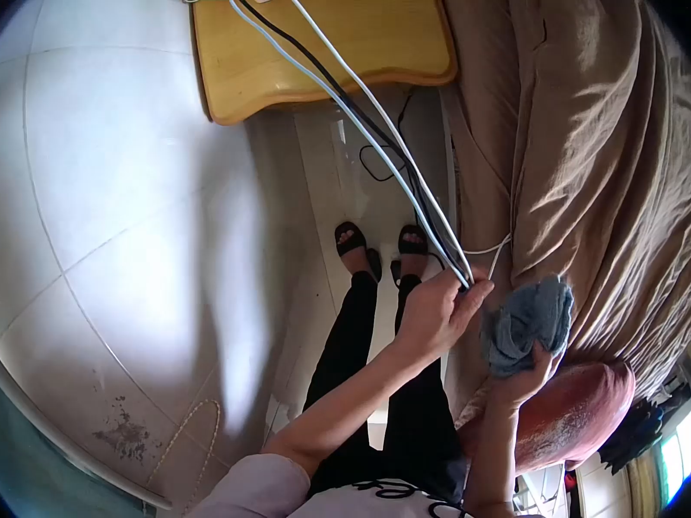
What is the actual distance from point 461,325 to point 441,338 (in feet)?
0.088

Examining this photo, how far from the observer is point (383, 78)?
0.304 metres

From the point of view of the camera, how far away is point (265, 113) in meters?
0.560

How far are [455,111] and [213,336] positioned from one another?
528 mm

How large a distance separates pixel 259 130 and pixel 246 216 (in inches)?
9.28

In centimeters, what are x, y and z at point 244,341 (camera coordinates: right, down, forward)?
(-18.9, 15.5, 45.6)

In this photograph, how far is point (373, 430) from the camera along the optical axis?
0.522 metres

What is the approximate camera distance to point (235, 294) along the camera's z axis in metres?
0.445

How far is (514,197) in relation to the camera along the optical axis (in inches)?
11.94

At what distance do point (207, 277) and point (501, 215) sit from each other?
46.0 centimetres

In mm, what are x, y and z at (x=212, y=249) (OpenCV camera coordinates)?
(-213, -17, 390)

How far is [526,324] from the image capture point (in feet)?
0.953

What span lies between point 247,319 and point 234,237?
0.158 meters

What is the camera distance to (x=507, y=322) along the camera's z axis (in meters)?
0.275

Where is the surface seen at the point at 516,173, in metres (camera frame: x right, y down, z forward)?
(0.222, -0.111, 0.280)

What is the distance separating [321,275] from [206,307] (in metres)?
0.702

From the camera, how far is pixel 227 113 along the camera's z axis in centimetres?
35.1

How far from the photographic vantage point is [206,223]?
37.2cm
